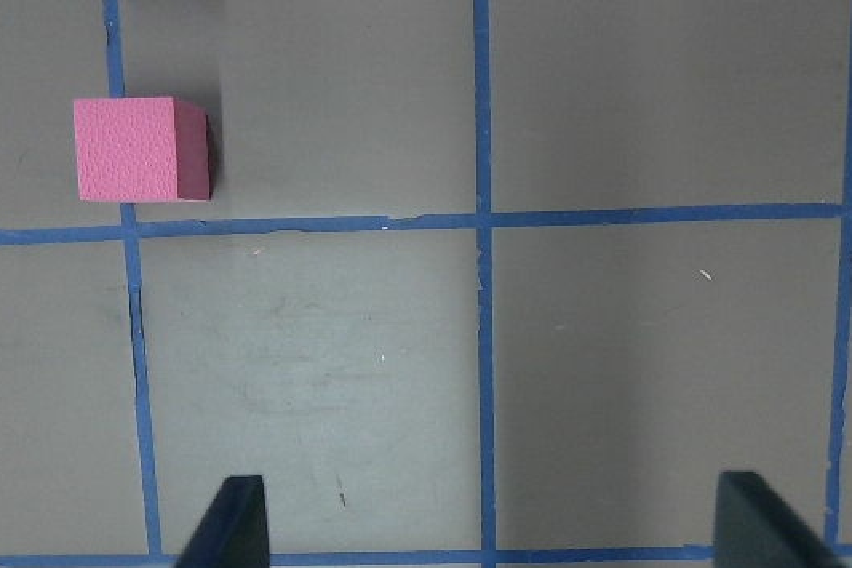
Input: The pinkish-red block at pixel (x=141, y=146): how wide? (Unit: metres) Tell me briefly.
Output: 0.076m or so.
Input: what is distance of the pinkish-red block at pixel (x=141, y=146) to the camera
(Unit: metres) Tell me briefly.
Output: It's about 0.441m away.
